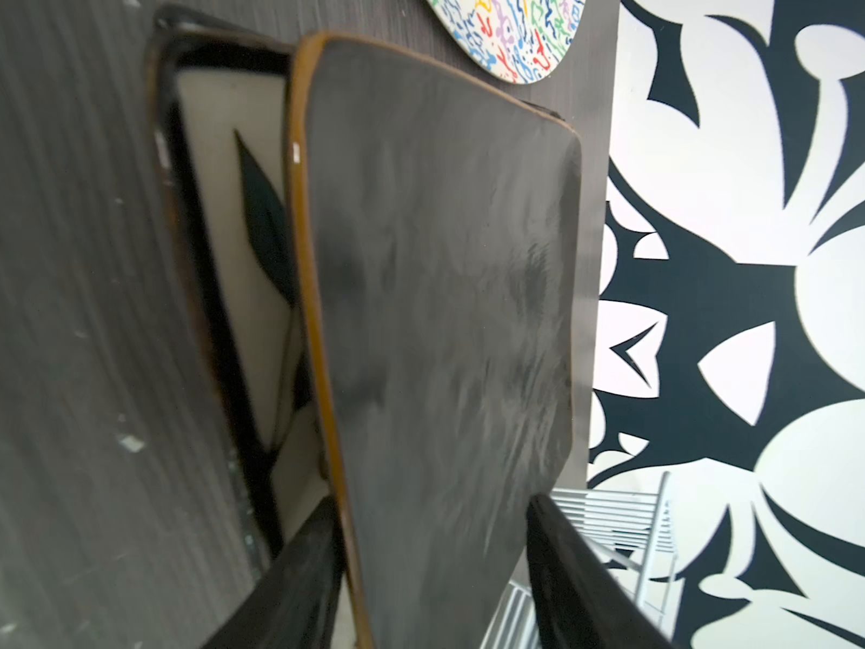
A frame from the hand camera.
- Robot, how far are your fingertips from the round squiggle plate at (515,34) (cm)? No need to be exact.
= 25
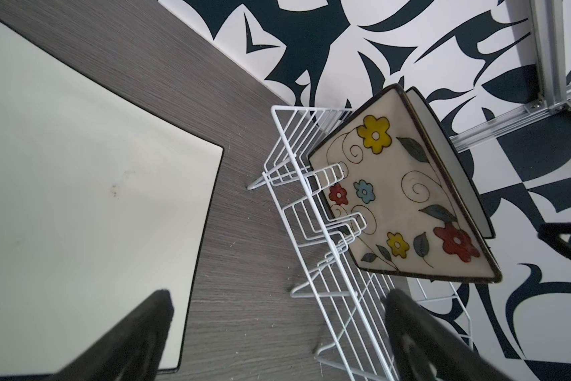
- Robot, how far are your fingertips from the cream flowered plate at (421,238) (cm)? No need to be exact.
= 26
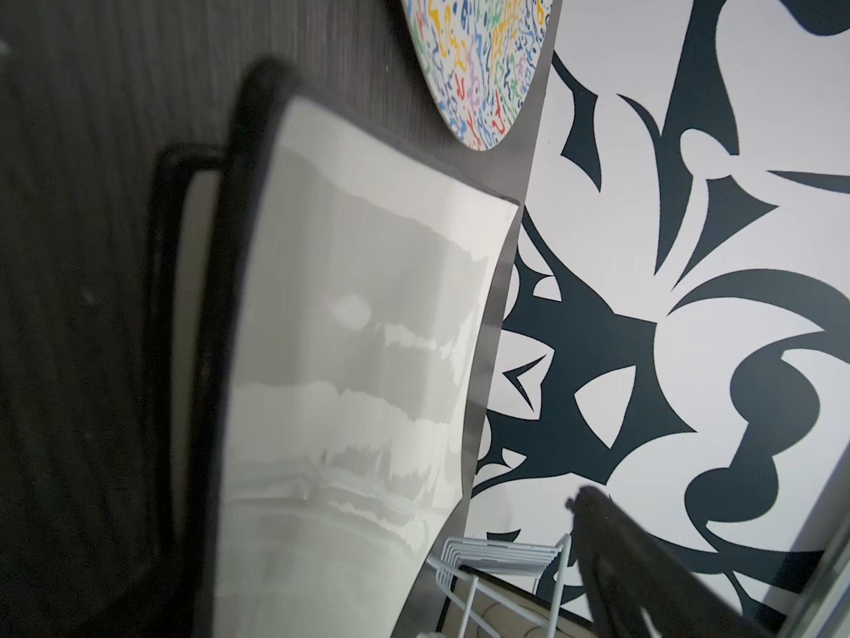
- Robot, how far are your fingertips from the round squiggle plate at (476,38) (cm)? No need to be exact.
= 20
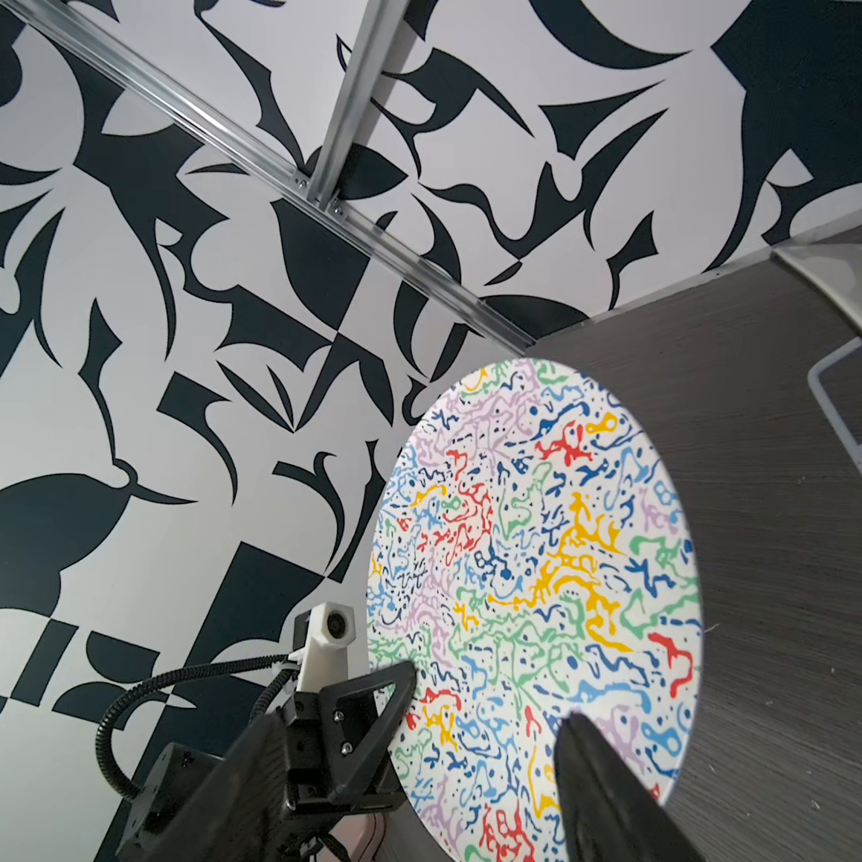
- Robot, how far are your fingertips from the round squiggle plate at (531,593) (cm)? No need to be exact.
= 18
